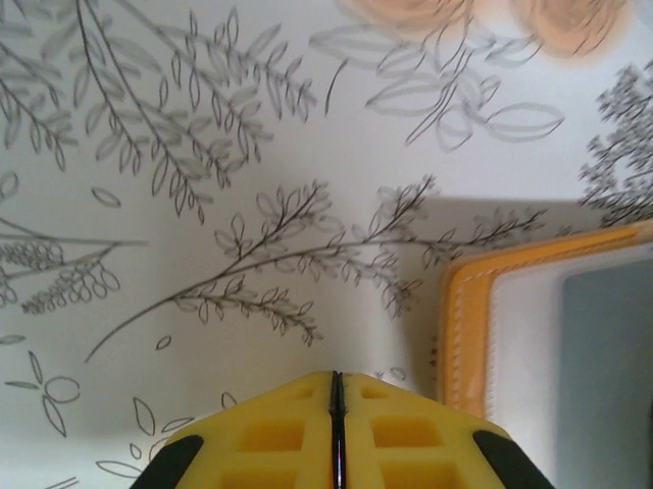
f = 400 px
I want to know how far the point at (284, 307) is from the camera.
around 93 mm
Say how far the point at (284, 307) is from the point at (345, 168).
around 35 mm
how far is it the point at (554, 466) to the point at (602, 388)
around 28 mm
At what distance from the camera does the point at (502, 129) appear?
around 95 mm
